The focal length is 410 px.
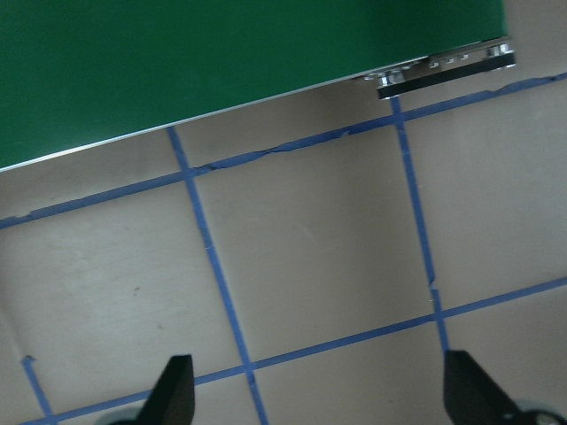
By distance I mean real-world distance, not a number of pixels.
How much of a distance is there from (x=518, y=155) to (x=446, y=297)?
18.6 cm

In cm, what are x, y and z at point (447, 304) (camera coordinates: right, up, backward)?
(19.5, -11.2, -49.8)

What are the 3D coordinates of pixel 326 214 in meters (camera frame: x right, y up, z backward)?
(0.045, -0.003, -0.467)

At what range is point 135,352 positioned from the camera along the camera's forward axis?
486 mm

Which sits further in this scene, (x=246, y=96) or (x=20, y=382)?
(x=20, y=382)

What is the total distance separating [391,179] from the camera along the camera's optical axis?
46.4 cm

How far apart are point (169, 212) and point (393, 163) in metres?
0.26

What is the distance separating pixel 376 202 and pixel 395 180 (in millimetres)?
33

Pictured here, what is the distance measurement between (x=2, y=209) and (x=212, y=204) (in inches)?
8.94

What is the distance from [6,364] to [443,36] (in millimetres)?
589

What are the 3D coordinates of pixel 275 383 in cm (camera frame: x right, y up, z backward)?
(-1.5, -21.2, -50.5)

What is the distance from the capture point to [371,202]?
468 millimetres

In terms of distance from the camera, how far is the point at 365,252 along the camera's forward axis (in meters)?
0.48

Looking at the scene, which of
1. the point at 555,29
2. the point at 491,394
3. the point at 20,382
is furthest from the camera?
the point at 20,382

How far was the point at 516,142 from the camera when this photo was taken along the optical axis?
464mm

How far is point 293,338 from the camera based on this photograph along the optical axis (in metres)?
0.49

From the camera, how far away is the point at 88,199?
1.469 ft

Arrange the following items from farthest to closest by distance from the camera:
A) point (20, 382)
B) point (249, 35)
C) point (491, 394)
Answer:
point (20, 382) > point (249, 35) > point (491, 394)

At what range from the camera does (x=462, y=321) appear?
50.5 centimetres

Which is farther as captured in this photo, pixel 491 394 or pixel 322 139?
pixel 322 139

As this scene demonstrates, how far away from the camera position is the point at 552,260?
0.49m

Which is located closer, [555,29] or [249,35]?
[249,35]

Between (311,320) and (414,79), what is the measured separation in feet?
0.96
